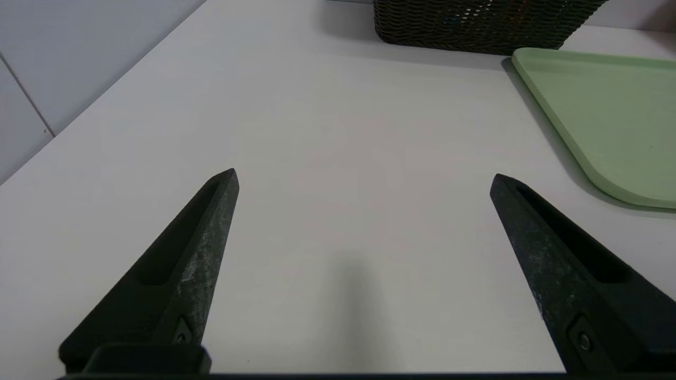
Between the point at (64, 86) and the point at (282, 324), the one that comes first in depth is the point at (282, 324).
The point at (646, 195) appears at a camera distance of 24.6 centimeters.
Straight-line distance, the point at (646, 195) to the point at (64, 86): 46.4 centimeters.
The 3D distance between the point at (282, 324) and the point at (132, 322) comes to 12.0 centimeters.
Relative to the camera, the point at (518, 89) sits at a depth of 37.3 centimeters.
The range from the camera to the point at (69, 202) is 22.5 centimeters.
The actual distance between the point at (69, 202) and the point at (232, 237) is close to 11.6 centimeters.
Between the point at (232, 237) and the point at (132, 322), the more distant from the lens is the point at (232, 237).
